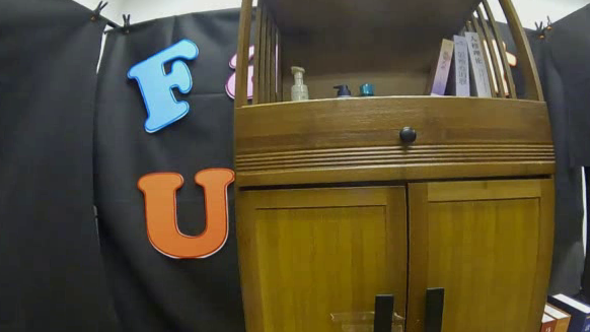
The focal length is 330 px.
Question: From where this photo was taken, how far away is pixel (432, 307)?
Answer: Estimated at 42.8 centimetres.

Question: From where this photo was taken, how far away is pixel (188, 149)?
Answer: Estimated at 95.5 centimetres.

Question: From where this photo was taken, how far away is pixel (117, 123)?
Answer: Estimated at 96.2 centimetres.

